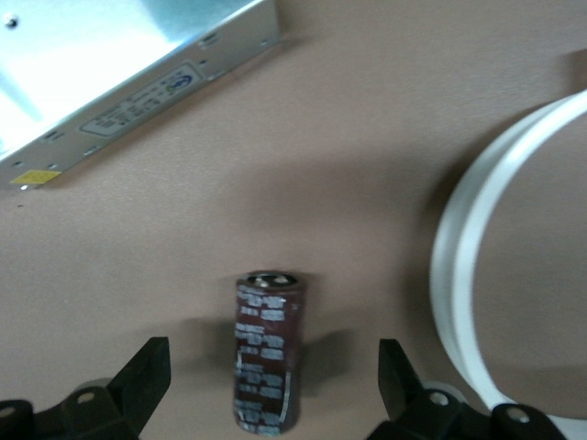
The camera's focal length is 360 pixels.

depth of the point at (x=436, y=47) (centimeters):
15.1
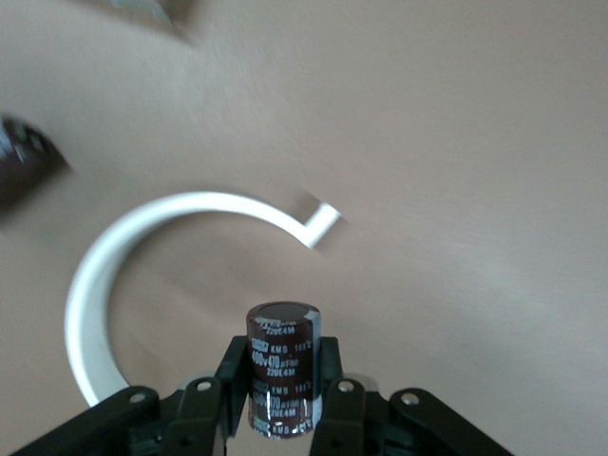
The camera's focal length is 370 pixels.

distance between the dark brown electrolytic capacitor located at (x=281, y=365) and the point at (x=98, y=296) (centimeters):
14.3
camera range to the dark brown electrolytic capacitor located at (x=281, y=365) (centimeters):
13.4
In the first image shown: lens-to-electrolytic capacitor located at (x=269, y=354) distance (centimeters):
13.9
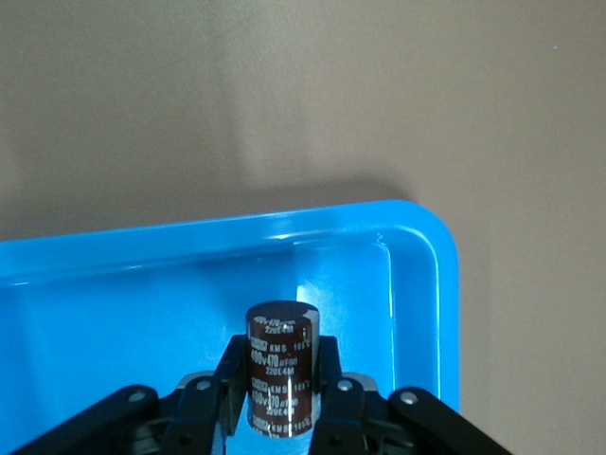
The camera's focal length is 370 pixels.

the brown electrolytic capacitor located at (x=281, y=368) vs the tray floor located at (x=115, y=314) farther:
tray floor
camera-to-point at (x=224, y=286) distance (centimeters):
19.1
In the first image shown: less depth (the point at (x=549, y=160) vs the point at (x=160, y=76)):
point at (x=160, y=76)
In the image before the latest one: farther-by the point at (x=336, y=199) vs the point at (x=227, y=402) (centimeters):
9.5
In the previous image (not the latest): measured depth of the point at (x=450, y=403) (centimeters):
23.3
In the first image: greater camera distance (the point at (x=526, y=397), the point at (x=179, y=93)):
point at (x=526, y=397)
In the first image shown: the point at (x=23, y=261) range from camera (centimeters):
16.2
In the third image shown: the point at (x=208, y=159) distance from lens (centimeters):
17.9
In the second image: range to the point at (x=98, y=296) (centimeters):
21.8
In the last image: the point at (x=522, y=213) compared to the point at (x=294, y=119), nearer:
point at (x=294, y=119)
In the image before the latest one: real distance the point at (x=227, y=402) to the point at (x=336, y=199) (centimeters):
13.0
